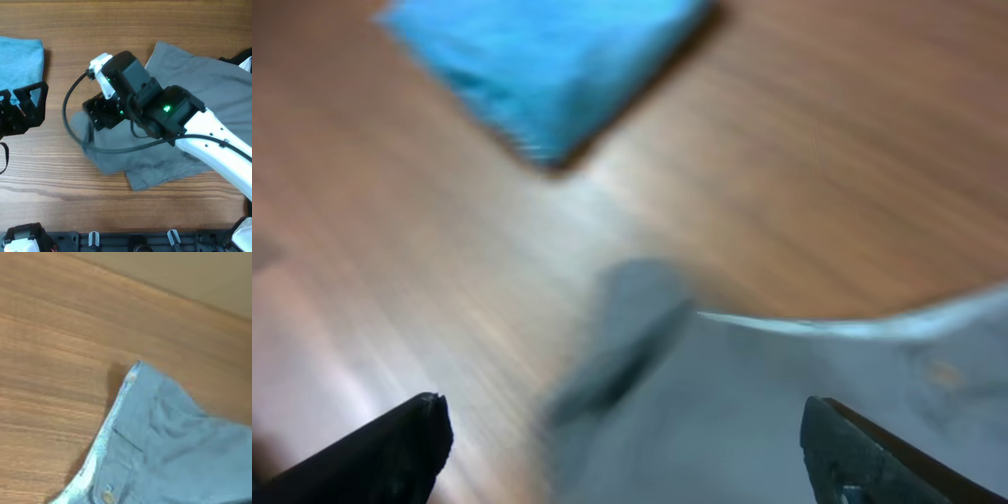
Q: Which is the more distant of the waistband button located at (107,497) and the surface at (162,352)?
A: the surface at (162,352)
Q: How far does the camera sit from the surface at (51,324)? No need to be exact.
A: around 600 millimeters
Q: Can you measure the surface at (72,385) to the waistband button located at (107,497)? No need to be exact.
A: around 135 millimeters
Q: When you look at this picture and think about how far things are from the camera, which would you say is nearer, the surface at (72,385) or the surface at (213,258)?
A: the surface at (72,385)
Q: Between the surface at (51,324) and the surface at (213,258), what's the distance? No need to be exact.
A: around 269 millimeters
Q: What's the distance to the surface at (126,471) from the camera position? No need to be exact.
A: around 555 millimeters
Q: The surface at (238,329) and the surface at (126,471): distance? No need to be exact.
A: around 385 millimeters
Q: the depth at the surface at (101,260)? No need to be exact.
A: around 700 millimeters
